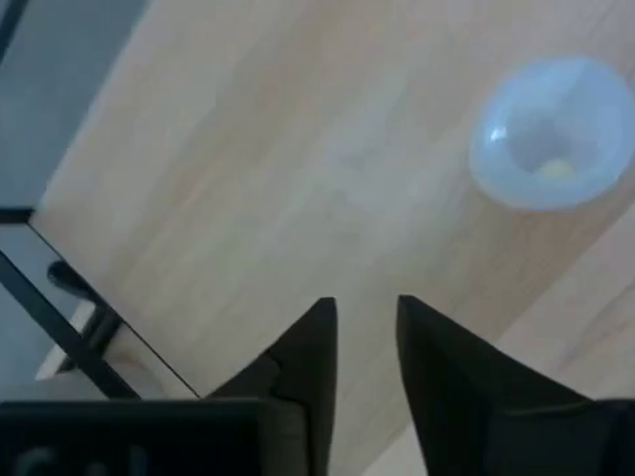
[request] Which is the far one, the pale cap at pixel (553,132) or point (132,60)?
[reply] point (132,60)
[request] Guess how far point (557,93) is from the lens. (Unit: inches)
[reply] 5.5
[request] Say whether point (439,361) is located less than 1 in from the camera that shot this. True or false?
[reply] False
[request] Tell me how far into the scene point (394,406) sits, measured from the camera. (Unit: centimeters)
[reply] 16.5
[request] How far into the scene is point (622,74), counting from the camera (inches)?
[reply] 5.3
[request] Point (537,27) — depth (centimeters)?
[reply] 14.0
